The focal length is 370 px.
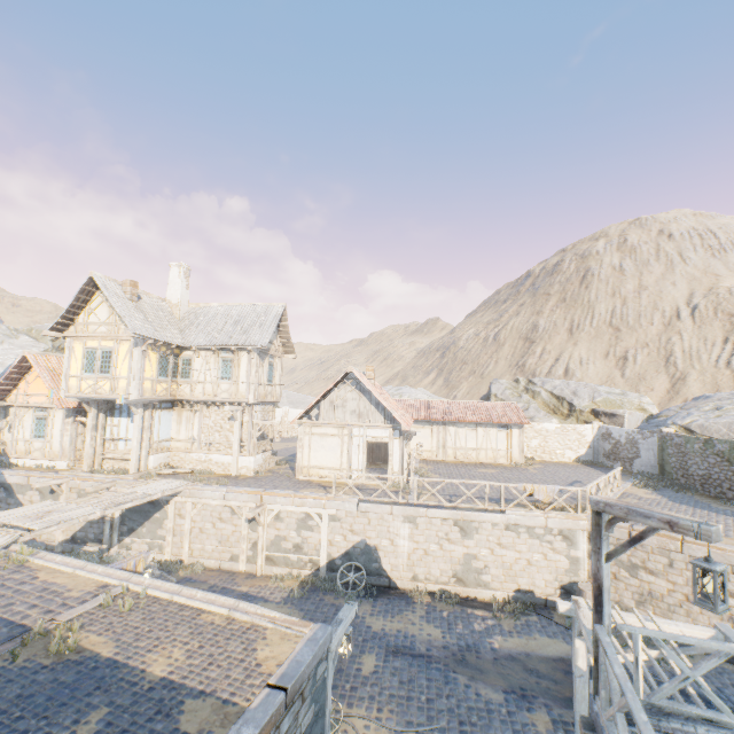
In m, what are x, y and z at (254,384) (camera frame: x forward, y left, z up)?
(20.22, 6.22, -0.98)

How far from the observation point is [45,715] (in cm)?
498

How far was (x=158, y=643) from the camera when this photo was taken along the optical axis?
255 inches

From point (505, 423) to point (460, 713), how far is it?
2009cm

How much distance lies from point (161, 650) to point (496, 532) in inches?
482

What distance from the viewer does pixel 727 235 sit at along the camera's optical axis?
2719 inches

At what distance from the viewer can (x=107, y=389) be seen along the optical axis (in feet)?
59.0

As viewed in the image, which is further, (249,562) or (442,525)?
(249,562)

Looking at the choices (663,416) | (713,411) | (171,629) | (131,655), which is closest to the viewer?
(131,655)

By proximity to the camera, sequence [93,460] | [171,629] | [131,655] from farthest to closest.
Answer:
1. [93,460]
2. [171,629]
3. [131,655]

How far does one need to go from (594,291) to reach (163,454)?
244ft

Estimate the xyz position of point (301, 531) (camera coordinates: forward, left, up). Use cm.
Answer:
(1589, 286, -713)

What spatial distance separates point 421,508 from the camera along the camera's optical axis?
15117 mm

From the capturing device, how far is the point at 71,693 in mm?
5355

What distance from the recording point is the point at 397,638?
1190 centimetres

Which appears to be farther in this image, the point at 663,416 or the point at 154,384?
the point at 663,416

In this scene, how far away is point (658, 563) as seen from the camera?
41.5 ft

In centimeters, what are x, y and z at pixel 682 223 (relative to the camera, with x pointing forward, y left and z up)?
(7688, -6618, 3015)

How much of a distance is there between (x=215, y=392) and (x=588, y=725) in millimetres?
19430

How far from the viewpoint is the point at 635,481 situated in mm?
21094

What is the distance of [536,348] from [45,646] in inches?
2661

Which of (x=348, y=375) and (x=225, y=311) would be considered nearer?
(x=348, y=375)

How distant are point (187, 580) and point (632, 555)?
1712 cm
